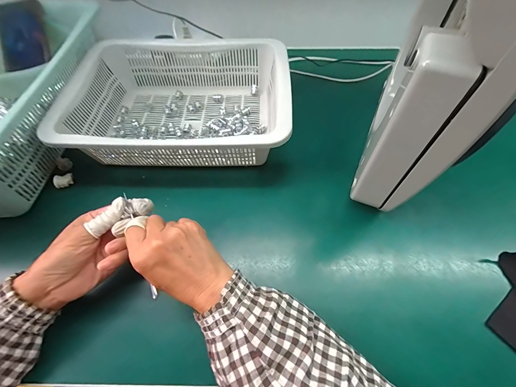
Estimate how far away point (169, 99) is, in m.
0.353
